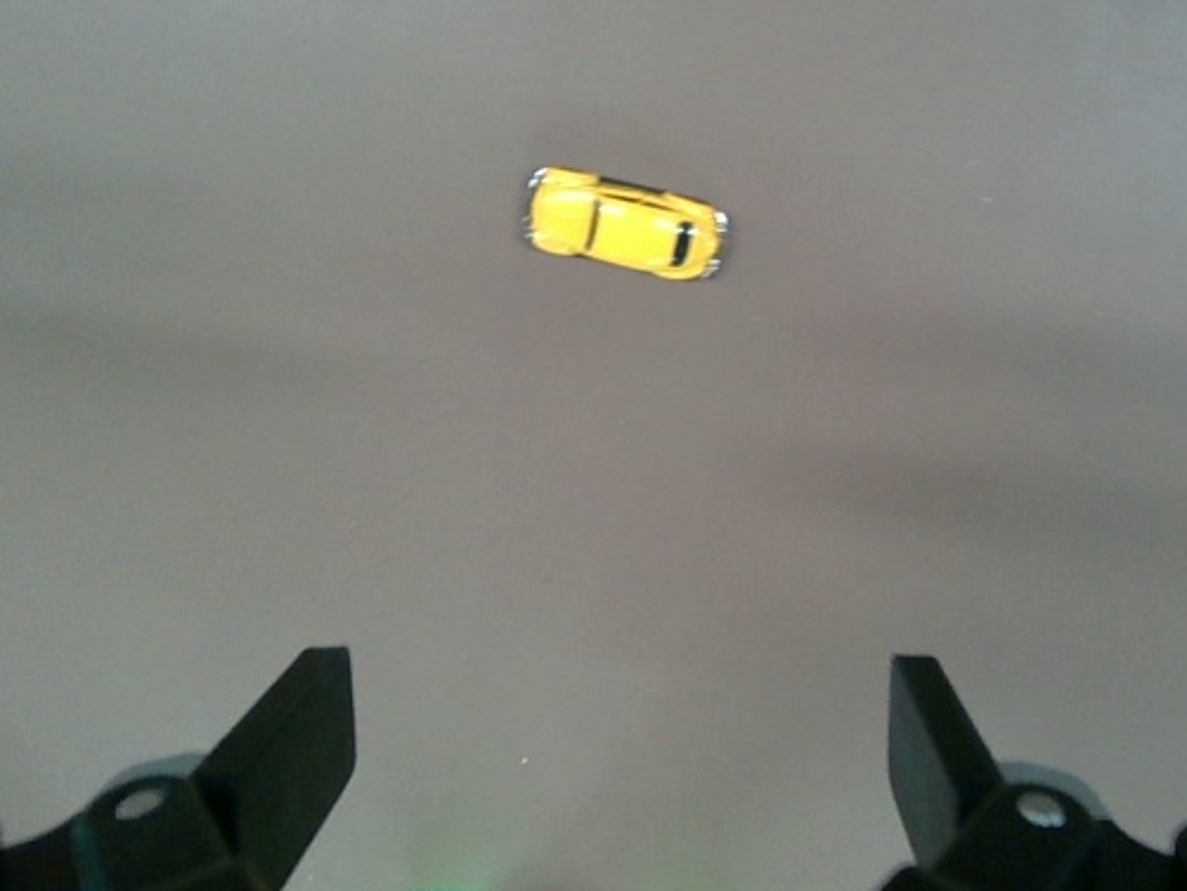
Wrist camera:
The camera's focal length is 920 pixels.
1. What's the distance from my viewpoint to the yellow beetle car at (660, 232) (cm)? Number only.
49.2
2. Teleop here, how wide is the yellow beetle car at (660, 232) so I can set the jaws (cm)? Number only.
4.4
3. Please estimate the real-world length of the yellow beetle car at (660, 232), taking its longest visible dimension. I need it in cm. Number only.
11.1
